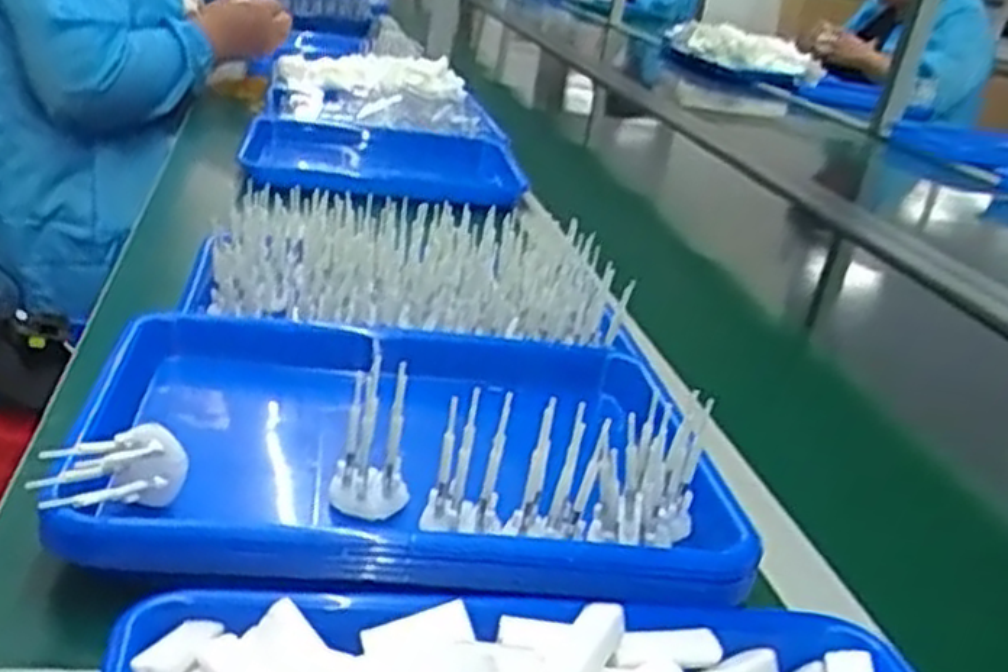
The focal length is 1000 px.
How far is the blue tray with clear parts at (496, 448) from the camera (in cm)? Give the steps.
Endpoints: (39, 490), (756, 531)
True span: about 38.5 cm
Apparent span = sqrt((756 - 39)^2 + (531 - 490)^2) = 718 px
Depth = focal length * true span / apparent span = 1000 * 38.5 / 718 = 53.6 cm
